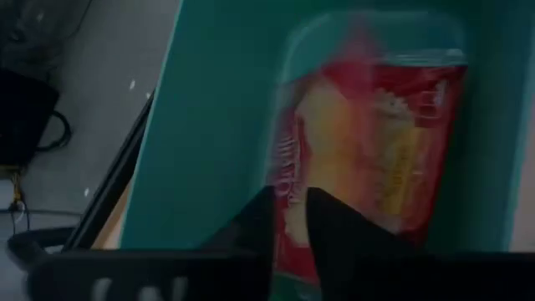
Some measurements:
Is the red popcorn bag at 377,143 to the gripper's left or to its right?
right

Along the tool's pointing axis, how far past the tip is the red popcorn bag at 377,143?
~71 mm

